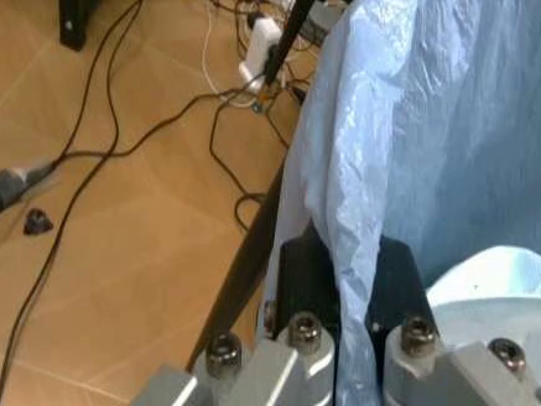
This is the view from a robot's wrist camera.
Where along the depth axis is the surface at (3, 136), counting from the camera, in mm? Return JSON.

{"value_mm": 975}

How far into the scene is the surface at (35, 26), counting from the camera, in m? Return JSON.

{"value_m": 1.169}

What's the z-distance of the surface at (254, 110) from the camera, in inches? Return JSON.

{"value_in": 51.8}

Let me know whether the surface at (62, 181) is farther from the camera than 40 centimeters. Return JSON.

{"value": true}

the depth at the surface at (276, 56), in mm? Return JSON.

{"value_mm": 1185}

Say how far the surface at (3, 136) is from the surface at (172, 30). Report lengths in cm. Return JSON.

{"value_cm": 57.4}

